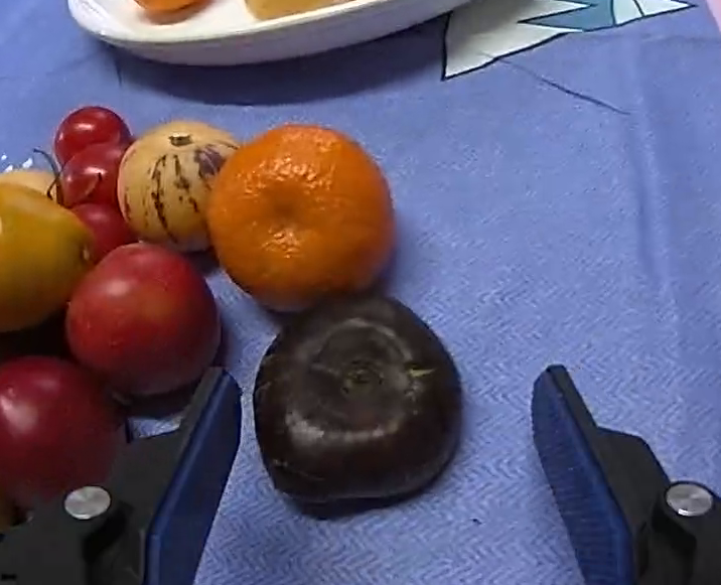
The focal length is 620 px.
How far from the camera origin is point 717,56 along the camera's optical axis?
0.19 metres

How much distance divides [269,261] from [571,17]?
16.2 cm

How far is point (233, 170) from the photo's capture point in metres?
0.15

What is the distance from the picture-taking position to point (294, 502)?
137mm

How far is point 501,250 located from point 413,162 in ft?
0.15

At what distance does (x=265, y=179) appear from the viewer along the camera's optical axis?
14.0cm

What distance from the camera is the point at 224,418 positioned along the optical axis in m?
0.11

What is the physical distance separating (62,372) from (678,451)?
0.14 meters

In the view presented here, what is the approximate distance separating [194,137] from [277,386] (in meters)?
0.09

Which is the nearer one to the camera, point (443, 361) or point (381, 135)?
point (443, 361)

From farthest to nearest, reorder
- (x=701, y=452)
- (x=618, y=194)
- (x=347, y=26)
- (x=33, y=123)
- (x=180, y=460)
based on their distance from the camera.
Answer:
(x=33, y=123), (x=347, y=26), (x=618, y=194), (x=701, y=452), (x=180, y=460)

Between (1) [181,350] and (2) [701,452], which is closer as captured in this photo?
(2) [701,452]

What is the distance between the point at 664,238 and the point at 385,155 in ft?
0.30

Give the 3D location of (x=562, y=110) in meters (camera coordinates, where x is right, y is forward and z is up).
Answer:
(0.066, 0.188, 0.059)

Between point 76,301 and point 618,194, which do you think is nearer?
point 76,301

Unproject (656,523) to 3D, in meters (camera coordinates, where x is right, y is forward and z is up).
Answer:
(0.040, 0.074, -0.033)

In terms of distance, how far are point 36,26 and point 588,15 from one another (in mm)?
314

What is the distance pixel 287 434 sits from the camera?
0.402 feet

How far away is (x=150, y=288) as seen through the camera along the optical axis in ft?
0.46

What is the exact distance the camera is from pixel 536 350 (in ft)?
0.48

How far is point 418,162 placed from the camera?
0.621ft

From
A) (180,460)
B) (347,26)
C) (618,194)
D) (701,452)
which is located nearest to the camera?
(180,460)

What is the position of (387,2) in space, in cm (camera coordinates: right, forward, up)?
(0.8, 18.8, 9.5)
